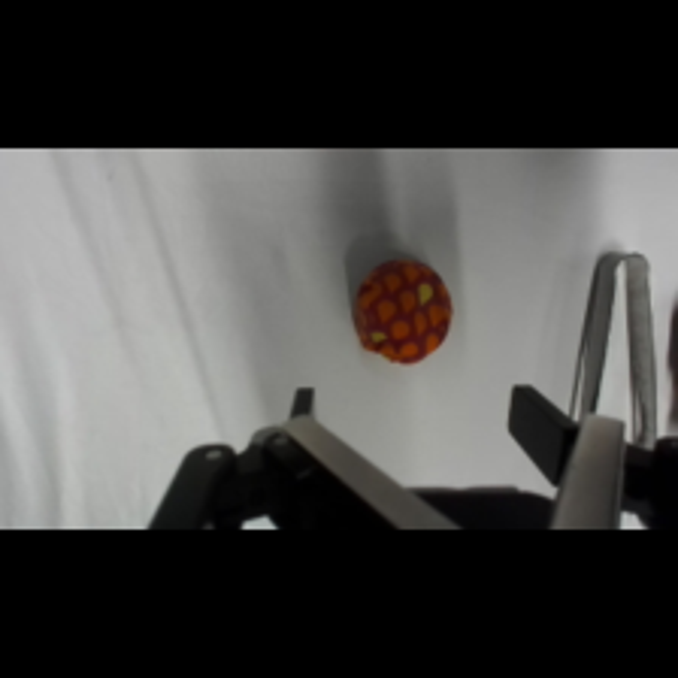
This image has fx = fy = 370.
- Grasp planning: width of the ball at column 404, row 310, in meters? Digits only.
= 0.059
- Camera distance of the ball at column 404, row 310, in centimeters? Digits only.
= 21.8
